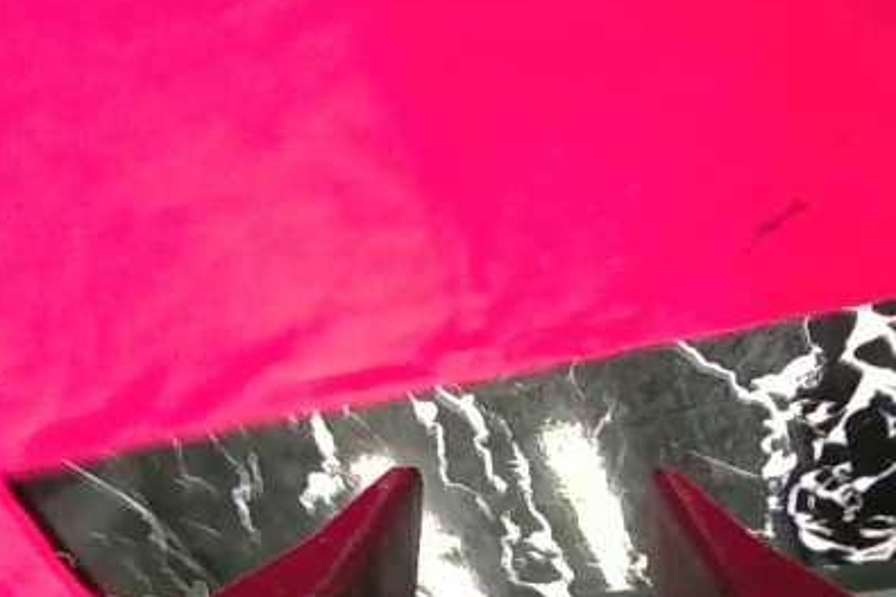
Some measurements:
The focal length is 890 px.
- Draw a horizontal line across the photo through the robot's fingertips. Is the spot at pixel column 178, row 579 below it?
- Yes.
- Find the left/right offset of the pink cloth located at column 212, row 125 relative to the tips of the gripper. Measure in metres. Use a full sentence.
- In the left-right direction, the pink cloth located at column 212, row 125 is displaced from the claw by 0.083 m to the left.
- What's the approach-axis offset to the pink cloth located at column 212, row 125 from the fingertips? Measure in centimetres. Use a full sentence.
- Looking down the gripper's axis, the fingertips are behind the pink cloth located at column 212, row 125 by 11.5 cm.
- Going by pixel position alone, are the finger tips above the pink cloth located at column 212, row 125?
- No.
